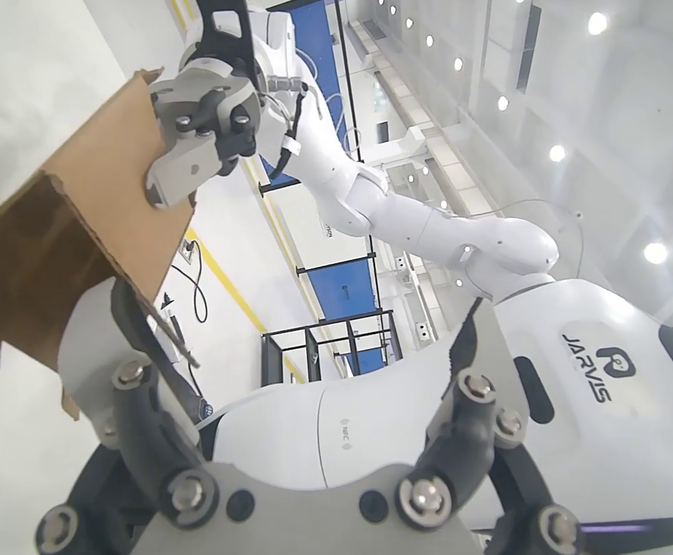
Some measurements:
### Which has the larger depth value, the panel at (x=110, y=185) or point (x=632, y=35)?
Point (x=632, y=35) is the more distant one.

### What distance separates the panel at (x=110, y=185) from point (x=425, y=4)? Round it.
Around 7.3 m, point to point.

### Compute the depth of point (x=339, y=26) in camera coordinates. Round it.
Roughly 2.5 m.

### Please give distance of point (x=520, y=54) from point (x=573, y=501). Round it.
I'd say 5.5 m.

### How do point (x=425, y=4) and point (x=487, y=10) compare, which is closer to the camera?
That's point (x=487, y=10).

